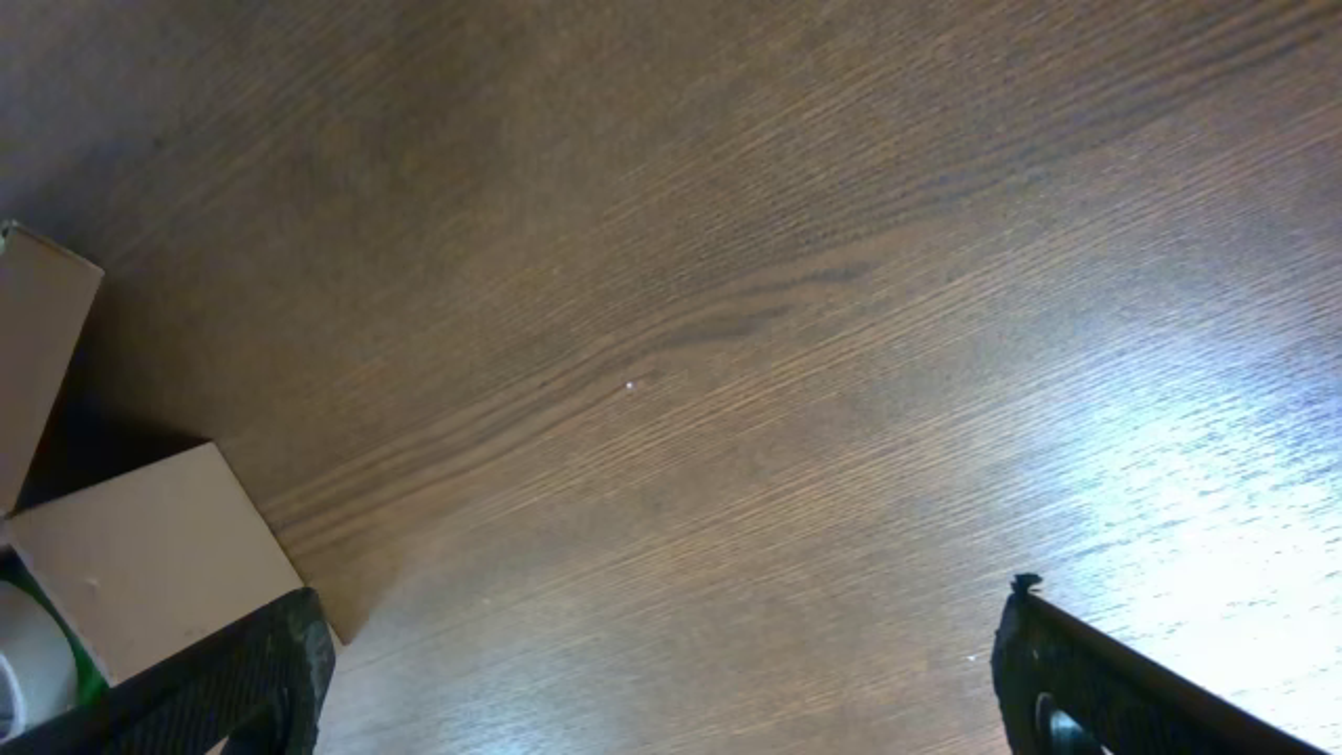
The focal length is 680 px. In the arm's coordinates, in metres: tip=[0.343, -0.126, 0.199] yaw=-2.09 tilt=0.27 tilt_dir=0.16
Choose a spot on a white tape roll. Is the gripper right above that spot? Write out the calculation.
White tape roll: pixel (38, 680)
Where the gripper would land: (749, 353)
Error right in the picture ≈ -0.334 m
Error up in the picture ≈ -0.164 m
Picture right, in the arm's axes = (cos(yaw), sin(yaw)) = (cos(-2.09), sin(-2.09)) = (-0.496, -0.868)
Picture up, in the arm's axes = (-sin(yaw), cos(yaw)) = (0.868, -0.496)
Move = error right × picture right + error up × picture up = -0.334 × (-0.496, -0.868) + (-0.164) × (0.868, -0.496) = (0.023, 0.371) m
Goal = tip + move = (0.343, -0.126) + (0.023, 0.371) = (0.366, 0.245) m
Length of the move = √(0.023² + 0.371²) = 0.372 m
Lined up (within 0.02 m)? 0.372 ≥ 0.02, so no
